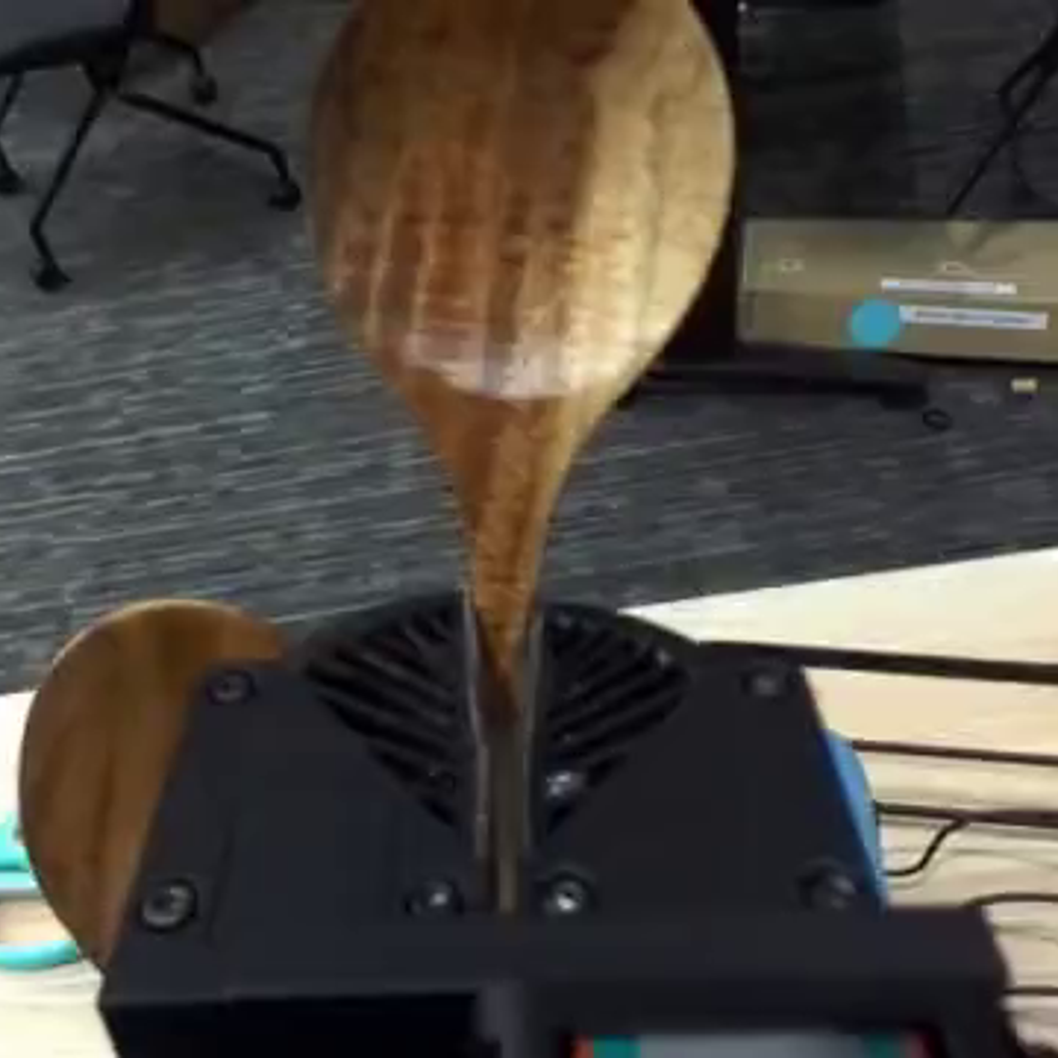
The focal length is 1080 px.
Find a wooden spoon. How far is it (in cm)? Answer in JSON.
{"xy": [113, 700], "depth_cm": 21.4}
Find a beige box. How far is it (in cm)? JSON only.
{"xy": [1047, 292], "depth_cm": 168.1}
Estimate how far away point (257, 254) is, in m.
2.243
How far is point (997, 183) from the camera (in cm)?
206.0
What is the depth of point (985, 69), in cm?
233.6
